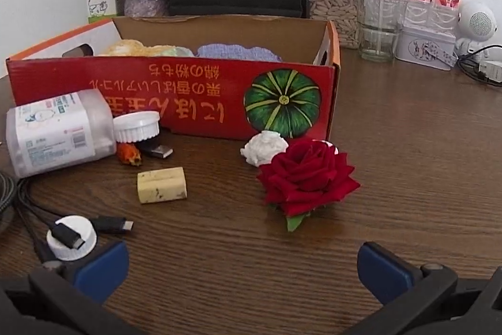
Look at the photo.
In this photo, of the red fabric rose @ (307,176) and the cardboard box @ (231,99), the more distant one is the cardboard box.
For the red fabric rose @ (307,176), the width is 5 cm.
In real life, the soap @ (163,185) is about 3 cm long.
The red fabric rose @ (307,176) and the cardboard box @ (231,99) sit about 10 cm from each other.
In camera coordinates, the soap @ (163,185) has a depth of 22 cm.
